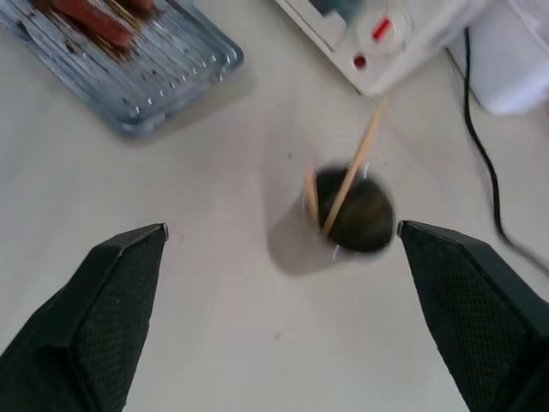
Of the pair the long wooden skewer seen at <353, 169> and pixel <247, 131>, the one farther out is pixel <247, 131>.
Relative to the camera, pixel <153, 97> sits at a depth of 28.8 cm.
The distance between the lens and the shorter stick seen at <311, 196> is 20.7 cm.
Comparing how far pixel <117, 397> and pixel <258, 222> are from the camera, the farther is pixel <258, 222>.
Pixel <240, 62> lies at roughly 33.0 cm from the camera.
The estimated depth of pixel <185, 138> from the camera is 28.4 cm.
